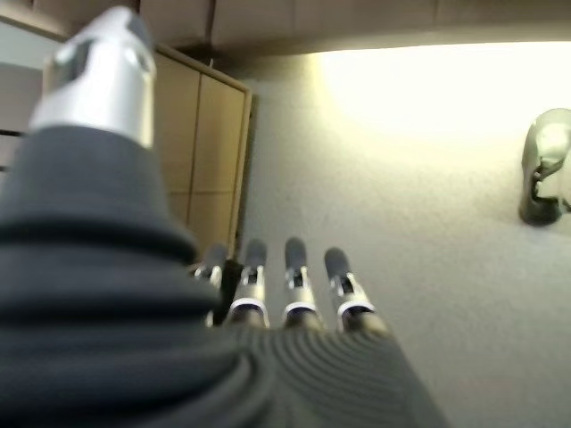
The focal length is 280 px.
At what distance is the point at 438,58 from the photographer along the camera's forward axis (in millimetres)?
465

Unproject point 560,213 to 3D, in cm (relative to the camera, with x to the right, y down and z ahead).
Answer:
(42.8, 2.4, 41.3)

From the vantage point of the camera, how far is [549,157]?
409mm

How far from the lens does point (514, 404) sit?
466 mm

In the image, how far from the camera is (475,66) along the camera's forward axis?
0.442 meters

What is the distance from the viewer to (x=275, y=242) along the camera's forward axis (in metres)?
0.679

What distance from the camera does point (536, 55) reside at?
40.2 cm

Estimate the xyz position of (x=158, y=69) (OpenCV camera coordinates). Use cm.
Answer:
(-16.3, -19.4, 43.1)

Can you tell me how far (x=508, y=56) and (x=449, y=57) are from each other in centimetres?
7.6

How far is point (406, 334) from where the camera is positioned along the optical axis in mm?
545

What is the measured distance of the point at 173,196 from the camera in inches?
19.20

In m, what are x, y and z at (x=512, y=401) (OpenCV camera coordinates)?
(0.407, 0.337, 0.467)

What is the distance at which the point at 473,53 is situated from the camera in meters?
0.440
